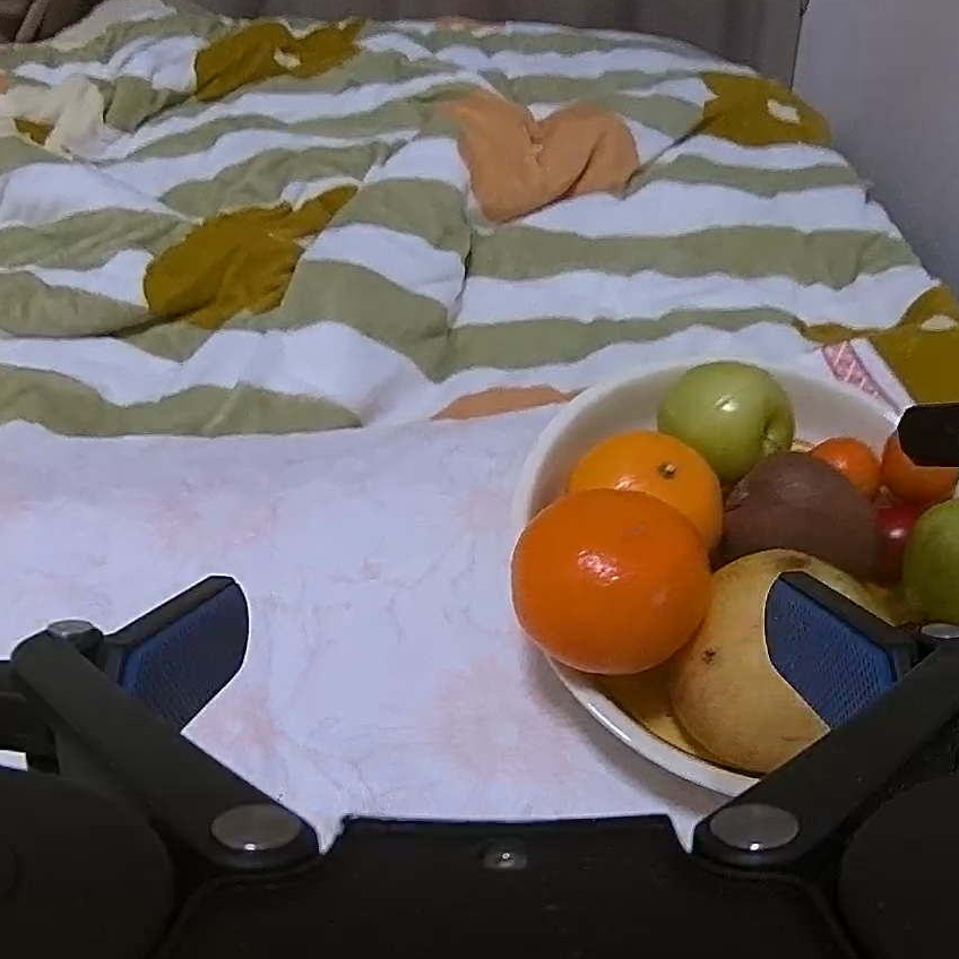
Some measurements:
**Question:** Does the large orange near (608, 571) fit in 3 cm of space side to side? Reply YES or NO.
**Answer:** NO

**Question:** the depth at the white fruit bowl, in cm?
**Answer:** about 35.8 cm

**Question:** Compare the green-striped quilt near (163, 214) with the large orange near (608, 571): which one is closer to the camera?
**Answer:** the large orange

